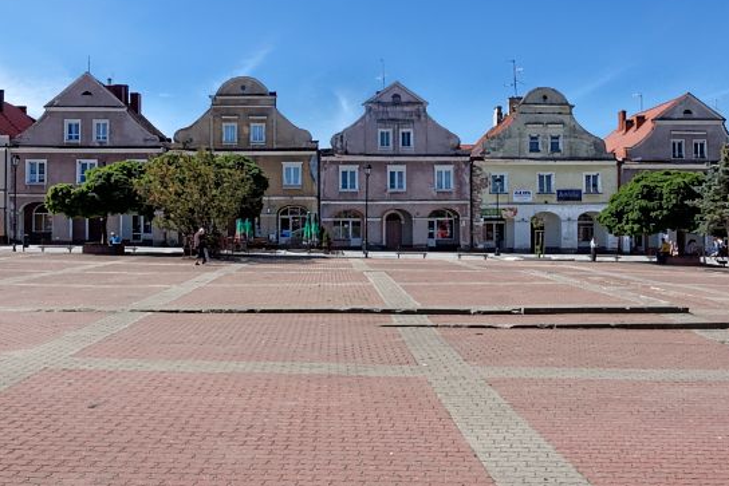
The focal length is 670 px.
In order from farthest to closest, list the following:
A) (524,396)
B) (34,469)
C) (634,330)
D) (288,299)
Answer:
1. (288,299)
2. (634,330)
3. (524,396)
4. (34,469)

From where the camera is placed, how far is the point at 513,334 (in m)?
12.7

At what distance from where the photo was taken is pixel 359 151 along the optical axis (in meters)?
49.2

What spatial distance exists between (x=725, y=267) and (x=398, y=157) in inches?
891

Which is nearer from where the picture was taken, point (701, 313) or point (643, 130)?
point (701, 313)

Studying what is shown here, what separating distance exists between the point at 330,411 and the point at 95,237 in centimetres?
4616

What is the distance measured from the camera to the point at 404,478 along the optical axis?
5383 millimetres

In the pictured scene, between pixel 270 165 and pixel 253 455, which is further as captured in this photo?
pixel 270 165

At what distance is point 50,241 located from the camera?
48984mm

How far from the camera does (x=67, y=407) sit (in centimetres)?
711

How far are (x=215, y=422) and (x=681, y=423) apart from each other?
15.5 ft

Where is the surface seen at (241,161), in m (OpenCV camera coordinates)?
(-7.00, -4.68, 38.01)

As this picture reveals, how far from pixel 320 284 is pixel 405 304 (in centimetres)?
556

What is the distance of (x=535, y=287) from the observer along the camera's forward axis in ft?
67.1

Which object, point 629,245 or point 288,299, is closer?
point 288,299

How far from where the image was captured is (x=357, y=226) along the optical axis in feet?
163

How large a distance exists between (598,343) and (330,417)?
651 centimetres

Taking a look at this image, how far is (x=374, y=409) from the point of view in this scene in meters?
7.40

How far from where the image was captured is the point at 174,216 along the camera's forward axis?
33.7m

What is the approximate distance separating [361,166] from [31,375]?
136 feet

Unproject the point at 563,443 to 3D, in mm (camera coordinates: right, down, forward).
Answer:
(1833, 1845, 6281)

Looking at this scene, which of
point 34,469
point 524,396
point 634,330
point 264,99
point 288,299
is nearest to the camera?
point 34,469

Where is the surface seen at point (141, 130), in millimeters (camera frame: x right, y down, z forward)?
(-16445, -8317, 48972)
